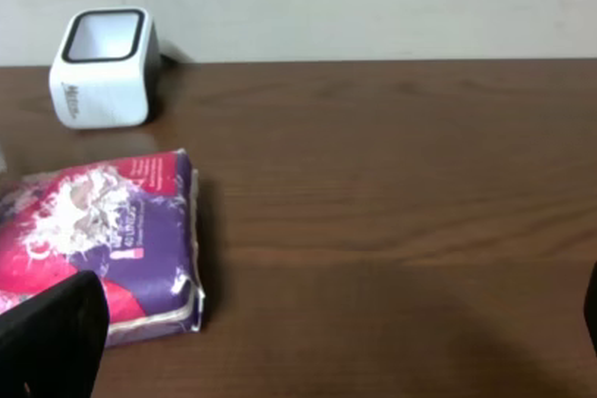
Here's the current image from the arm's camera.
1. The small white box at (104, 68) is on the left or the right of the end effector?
Left.
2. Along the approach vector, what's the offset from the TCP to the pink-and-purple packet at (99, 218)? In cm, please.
15.4 cm.
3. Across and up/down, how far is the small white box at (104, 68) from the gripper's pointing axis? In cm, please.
Left 22.2 cm, down 5.5 cm.
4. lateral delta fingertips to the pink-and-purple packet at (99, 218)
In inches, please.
Left 5.4 in.
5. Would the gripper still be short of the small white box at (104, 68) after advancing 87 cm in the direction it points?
Nope.
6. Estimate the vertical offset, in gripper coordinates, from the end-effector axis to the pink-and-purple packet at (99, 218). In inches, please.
Down 3.2 in.
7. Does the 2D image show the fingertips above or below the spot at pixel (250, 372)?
Above.
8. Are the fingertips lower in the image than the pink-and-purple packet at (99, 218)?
Yep.
